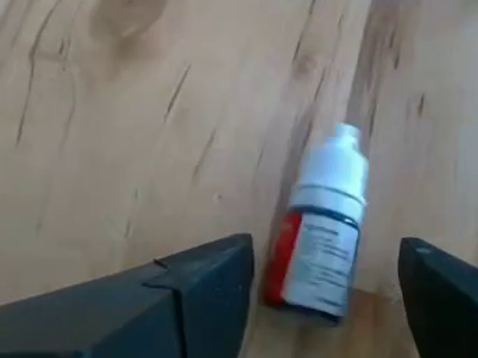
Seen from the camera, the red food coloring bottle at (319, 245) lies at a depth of 10 cm.
